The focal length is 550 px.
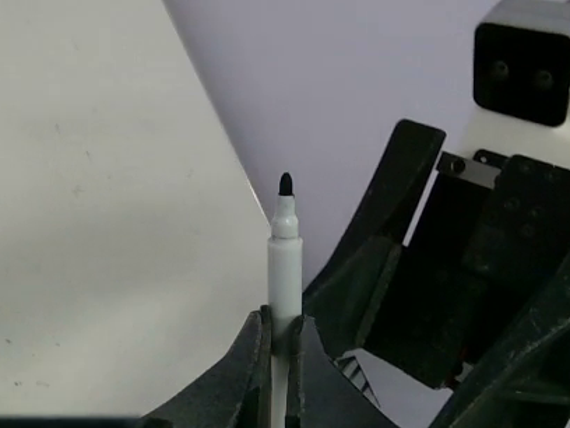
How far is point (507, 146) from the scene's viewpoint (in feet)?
0.764

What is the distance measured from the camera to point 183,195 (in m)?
0.657

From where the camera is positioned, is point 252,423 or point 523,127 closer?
point 252,423

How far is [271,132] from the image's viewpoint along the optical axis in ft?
2.724

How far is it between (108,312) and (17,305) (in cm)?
8.5

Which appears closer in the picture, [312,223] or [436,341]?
[436,341]

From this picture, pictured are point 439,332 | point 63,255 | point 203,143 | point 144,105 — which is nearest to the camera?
point 439,332

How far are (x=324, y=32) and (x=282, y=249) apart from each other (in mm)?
685

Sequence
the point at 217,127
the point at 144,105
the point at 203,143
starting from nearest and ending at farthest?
the point at 144,105, the point at 203,143, the point at 217,127

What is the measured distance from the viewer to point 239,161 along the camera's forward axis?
0.803m

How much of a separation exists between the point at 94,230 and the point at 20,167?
82 millimetres

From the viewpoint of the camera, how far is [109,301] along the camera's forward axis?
49.8 cm

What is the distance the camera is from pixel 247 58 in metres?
0.828

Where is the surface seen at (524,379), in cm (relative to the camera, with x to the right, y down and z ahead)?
(8.0, 5.5, 17.4)

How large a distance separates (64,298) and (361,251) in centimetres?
33.6

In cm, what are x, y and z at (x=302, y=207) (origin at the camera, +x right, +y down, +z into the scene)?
(2.7, -0.8, 82.9)

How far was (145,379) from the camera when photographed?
49.2 centimetres

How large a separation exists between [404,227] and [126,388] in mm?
340

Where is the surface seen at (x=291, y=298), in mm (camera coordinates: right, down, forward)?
(2, 22, 143)

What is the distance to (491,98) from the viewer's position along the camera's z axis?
0.766ft

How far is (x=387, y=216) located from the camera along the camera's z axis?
0.215 metres

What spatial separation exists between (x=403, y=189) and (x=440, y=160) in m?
0.029

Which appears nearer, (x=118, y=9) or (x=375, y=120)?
(x=118, y=9)
